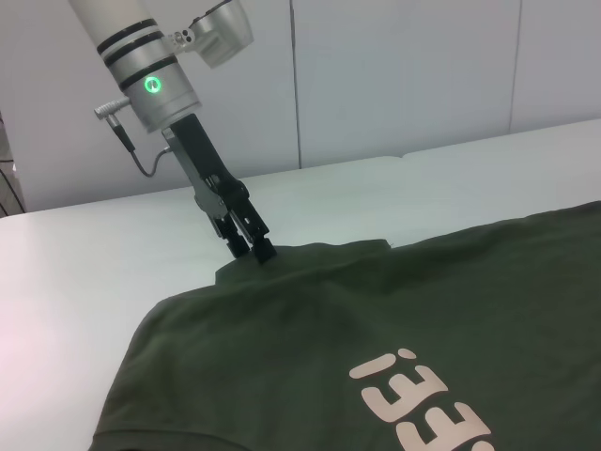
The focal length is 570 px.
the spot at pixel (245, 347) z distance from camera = 444mm.
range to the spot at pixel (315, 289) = 515mm.
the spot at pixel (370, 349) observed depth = 433mm.
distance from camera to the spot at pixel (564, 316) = 464mm.
